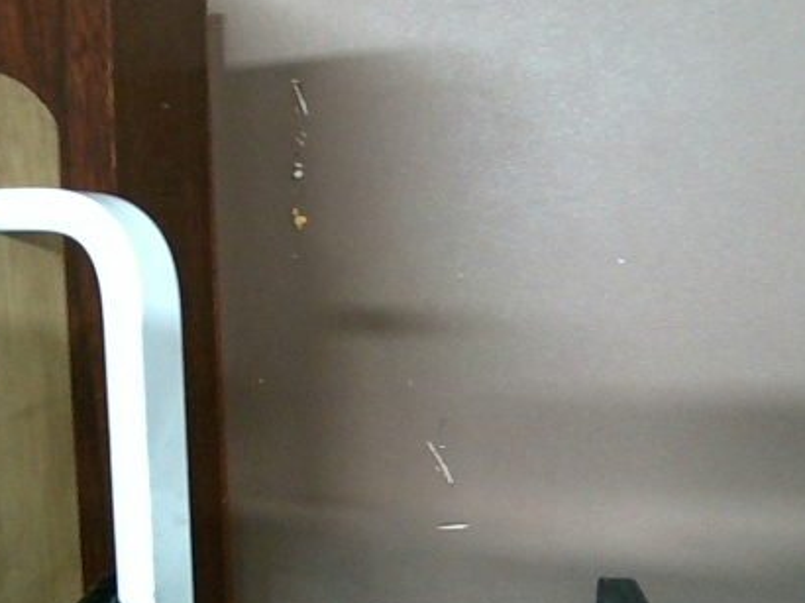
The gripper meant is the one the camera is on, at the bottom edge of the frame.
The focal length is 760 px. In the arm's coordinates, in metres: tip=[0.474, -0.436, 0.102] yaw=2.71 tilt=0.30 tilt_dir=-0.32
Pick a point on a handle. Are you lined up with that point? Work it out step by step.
Handle: pixel (150, 415)
Spot straight below the gripper: (487, 445)
Offset right in the image: about -0.025 m
Offset up in the image: about 0.048 m
Image right, in the arm's axes = (cos(yaw), sin(yaw)) = (cos(2.71), sin(2.71)) = (-0.908, 0.418)
Image up, in the arm's axes = (-sin(yaw), cos(yaw)) = (-0.418, -0.908)
Move = offset right * image right + offset up * image up = -0.025 * (-0.908, 0.418) + 0.048 * (-0.418, -0.908) = (0.003, -0.054) m
Goal = tip + move = (0.474, -0.436) + (0.003, -0.054) = (0.477, -0.490) m
Distance to move = sqrt(0.003^2 + (-0.054)^2) = 0.054 m
Lined up (within 0.02 m)? 0.054 >= 0.02, so no
